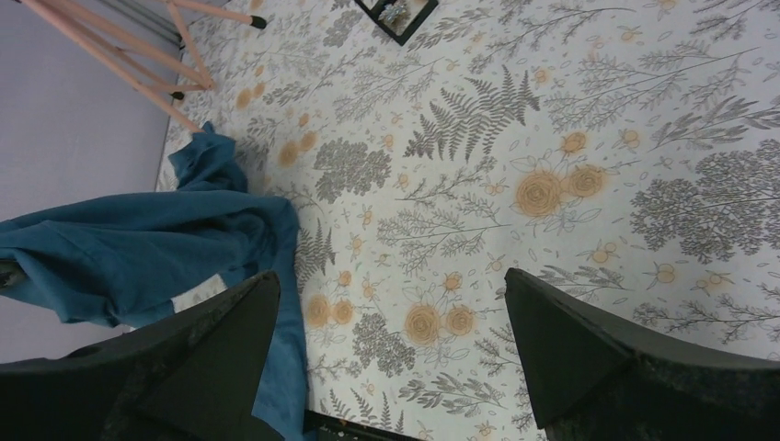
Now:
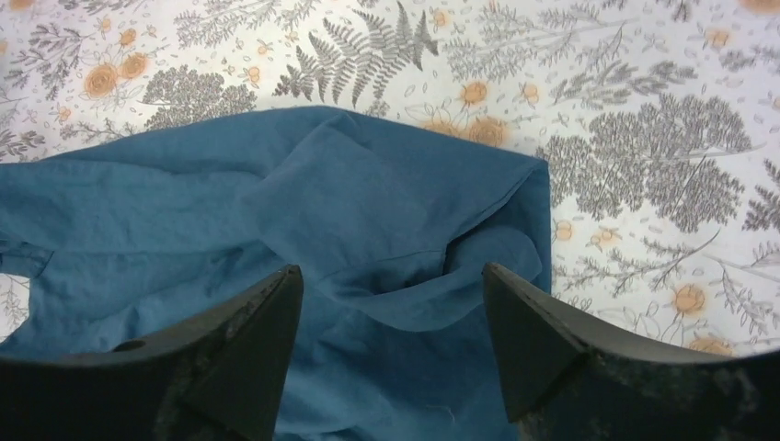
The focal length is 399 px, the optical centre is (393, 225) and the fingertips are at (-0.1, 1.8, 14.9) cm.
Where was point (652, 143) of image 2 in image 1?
[775, 181]
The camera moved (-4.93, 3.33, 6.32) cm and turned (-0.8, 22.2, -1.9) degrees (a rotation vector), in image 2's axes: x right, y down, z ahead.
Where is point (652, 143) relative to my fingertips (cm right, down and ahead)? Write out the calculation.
In image 1: (775, 181)
Lens distortion: small
With the camera's turn undone = (775, 181) rotated by (0.8, -22.2, 1.9) degrees = (552, 193)
Shift in x = 552 − 652 = -100 px
Pixels from centre = 552 − 393 = 159 px
Depth = (focal length × move right − pixels from centre × move ahead) ÷ shift = (399 × (-4.93) − 159 × 6.32) ÷ (-100) = (-1967.07 − 1004.88) ÷ (-100) = -2971.95 ÷ (-100) = 29.7 cm
Right of the camera ≈ 19.5 cm
Down from the camera ≈ -6.1 cm
From the fingertips = (right, down, depth) − fingertips = (19.5, -6.1, 29.7) − (-0.1, 1.8, 14.9) = (19.6, -7.9, 14.8) cm
If I closed now, would that point be between the fingertips? no
